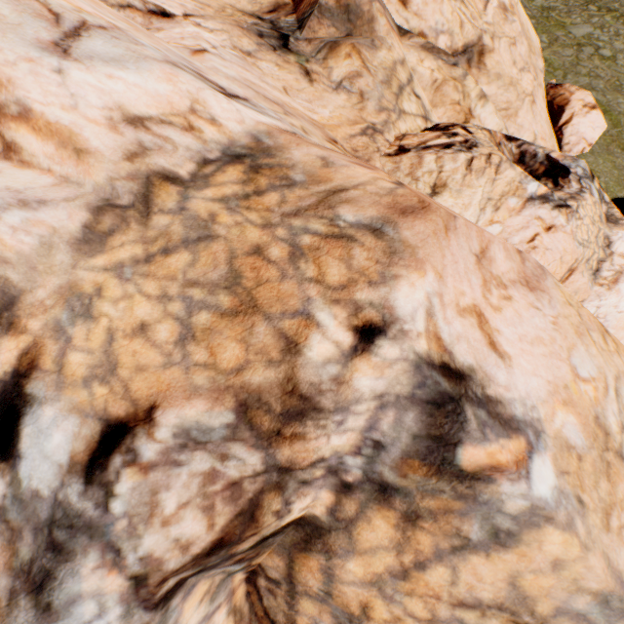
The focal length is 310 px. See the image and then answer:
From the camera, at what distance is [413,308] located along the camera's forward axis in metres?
2.43

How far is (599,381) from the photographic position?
3482 mm

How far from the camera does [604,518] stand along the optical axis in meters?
2.55

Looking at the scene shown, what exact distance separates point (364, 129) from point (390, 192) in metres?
5.09

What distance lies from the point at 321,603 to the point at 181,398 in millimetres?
2540

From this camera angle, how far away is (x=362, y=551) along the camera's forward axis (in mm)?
2771

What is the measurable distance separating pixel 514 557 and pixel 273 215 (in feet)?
11.2

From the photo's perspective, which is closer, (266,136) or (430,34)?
(266,136)

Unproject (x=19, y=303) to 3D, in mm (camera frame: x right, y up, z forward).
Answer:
(-2410, 68, 2566)

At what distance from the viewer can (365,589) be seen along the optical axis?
9.19 feet

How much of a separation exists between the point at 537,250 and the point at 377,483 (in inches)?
237

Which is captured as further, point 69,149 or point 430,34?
point 430,34

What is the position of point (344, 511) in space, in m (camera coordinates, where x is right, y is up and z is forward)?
(0.29, -1.77, 2.78)

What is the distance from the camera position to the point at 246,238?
106 inches

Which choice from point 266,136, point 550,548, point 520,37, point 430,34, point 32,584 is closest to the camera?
point 32,584

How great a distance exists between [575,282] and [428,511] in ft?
21.7

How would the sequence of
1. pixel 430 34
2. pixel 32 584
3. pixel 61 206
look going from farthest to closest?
pixel 430 34 > pixel 61 206 > pixel 32 584

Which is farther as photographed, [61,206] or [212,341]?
[61,206]

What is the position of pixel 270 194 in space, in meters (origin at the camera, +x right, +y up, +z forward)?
(-0.40, 1.14, 3.02)

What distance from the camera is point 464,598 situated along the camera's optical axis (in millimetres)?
2588

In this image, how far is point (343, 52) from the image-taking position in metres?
7.96

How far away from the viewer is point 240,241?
2688mm

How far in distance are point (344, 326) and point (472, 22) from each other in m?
15.2
